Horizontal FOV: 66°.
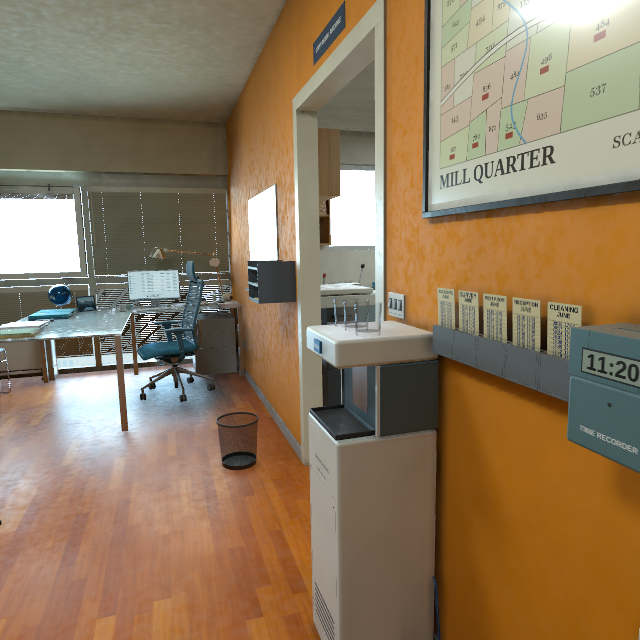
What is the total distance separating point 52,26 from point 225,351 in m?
3.11

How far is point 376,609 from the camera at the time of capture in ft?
4.88

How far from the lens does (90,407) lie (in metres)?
4.27

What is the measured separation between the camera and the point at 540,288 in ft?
3.46

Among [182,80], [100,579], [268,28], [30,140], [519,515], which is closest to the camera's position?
[519,515]

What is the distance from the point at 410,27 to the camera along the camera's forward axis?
1.51m

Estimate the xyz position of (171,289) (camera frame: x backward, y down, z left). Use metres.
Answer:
(-5.323, -0.329, 1.602)

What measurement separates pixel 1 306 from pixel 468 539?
5387 mm

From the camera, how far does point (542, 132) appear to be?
1.01 meters

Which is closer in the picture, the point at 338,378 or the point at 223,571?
the point at 223,571

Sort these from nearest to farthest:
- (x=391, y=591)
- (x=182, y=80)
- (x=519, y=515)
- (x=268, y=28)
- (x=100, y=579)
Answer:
1. (x=519, y=515)
2. (x=391, y=591)
3. (x=100, y=579)
4. (x=268, y=28)
5. (x=182, y=80)

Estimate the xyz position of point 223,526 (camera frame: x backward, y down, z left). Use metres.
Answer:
(-2.384, 0.998, 0.466)

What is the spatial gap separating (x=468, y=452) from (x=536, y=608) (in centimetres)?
38.2

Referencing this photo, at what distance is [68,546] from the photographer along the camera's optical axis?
224.5cm

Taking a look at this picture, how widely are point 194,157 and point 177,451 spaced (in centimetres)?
347.2

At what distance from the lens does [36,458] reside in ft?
10.56

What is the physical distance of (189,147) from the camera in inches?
213.83

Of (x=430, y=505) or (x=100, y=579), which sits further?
(x=100, y=579)

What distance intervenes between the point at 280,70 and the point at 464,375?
2.49m

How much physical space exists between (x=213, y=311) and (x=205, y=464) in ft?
9.78

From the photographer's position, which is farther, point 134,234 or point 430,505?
point 134,234

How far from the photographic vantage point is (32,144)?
16.339 ft

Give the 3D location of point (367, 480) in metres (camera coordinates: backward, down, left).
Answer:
(-1.420, 0.462, -0.137)
